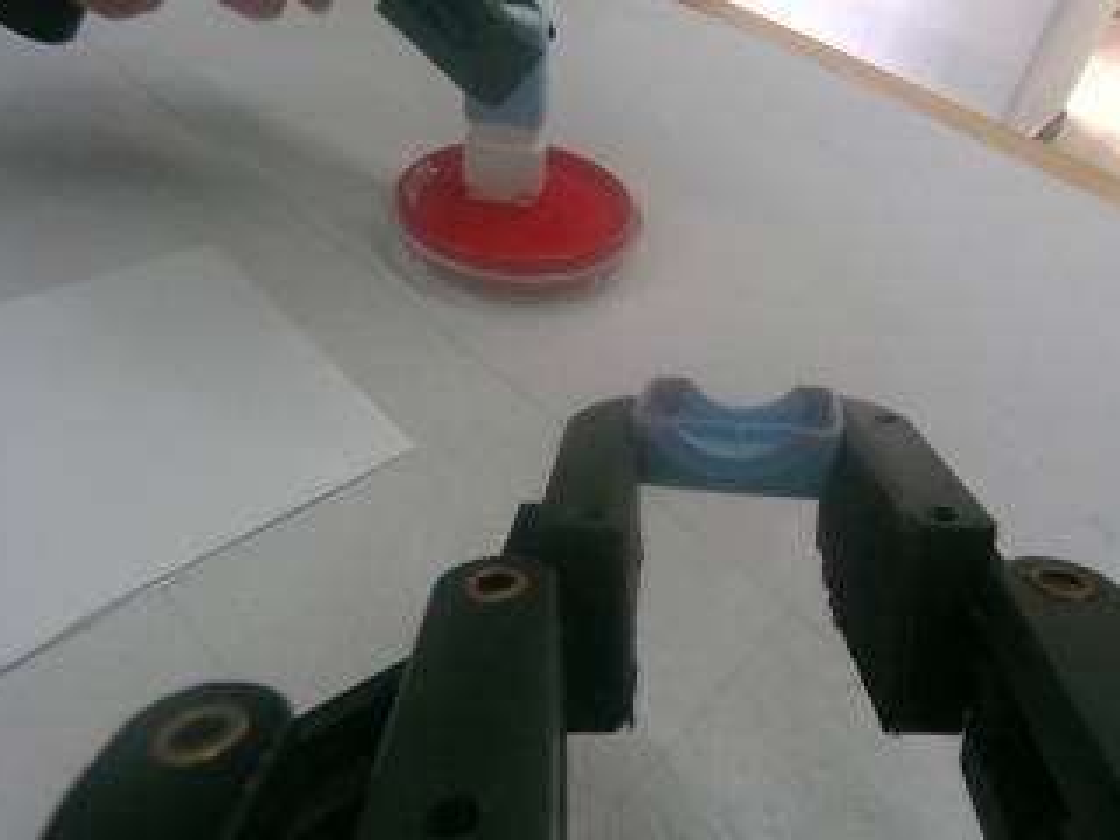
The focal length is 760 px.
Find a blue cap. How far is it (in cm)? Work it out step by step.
Location: (736, 435)
Endpoints: (633, 433), (839, 444)
Size in pixels = √((839 − 633)² + (444 − 433)²) = 206 px
Physical size ≈ 2.3 cm
Depth = focal length × physical size ÷ size in pixels = 760 × 2.3 ÷ 206 = 8.5 cm
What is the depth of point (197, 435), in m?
0.176
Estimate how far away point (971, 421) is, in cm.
22.6
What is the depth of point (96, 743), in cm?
12.8
